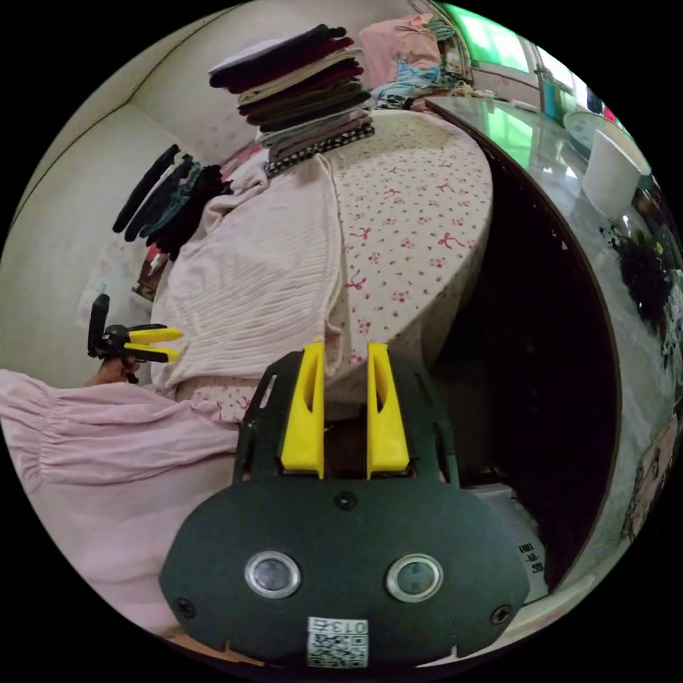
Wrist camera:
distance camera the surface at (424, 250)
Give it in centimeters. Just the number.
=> 23.5
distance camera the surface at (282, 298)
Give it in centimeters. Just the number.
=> 29.7
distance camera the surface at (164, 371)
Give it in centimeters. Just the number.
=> 38.1
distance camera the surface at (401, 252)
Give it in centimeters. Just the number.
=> 24.7
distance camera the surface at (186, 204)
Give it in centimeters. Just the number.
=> 48.2
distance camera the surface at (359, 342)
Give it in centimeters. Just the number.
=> 23.8
